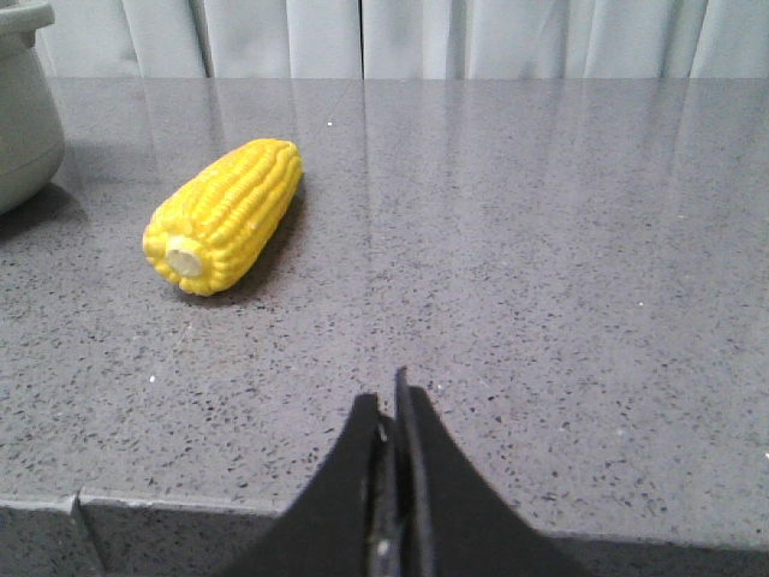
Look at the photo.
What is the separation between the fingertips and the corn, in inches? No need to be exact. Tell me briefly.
The distance from the fingertips to the corn is 7 inches.

